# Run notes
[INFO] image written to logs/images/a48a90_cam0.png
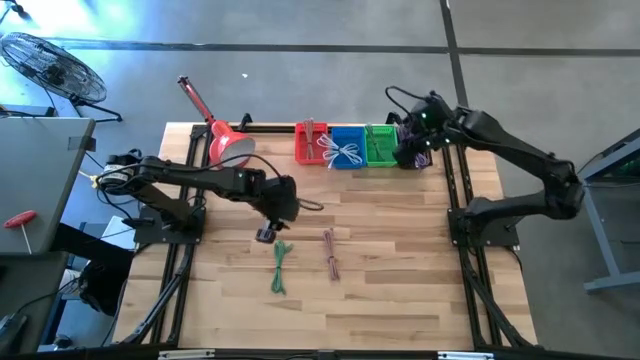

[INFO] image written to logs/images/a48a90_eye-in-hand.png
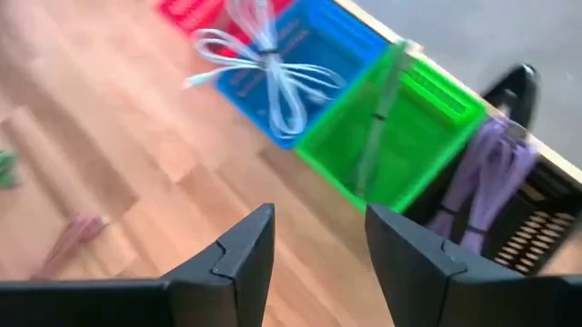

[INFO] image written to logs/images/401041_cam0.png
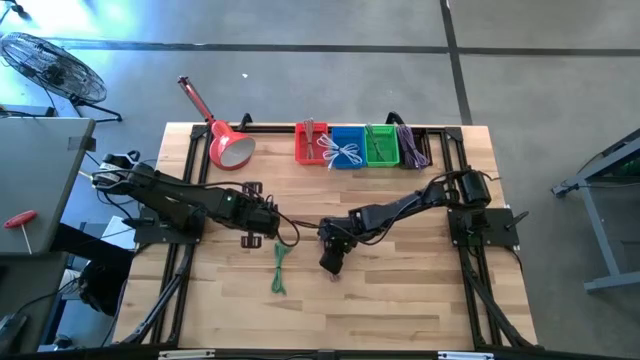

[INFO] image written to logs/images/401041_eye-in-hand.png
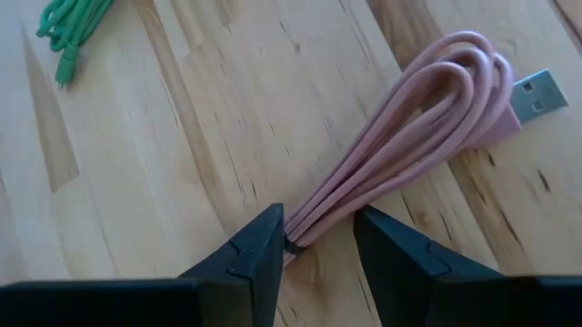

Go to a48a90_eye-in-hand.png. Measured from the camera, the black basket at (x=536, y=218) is 266 mm away.
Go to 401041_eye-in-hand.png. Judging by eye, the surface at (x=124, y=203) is 134 mm from the camera.
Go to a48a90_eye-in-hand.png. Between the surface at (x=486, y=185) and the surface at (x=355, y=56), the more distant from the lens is the surface at (x=355, y=56).
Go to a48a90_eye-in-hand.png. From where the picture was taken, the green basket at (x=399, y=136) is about 331 mm away.
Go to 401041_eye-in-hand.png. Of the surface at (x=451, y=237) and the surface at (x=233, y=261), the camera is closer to the surface at (x=233, y=261).
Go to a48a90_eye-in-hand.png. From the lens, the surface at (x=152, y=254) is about 337 mm away.
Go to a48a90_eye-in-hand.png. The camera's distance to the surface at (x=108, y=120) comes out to 380 mm.
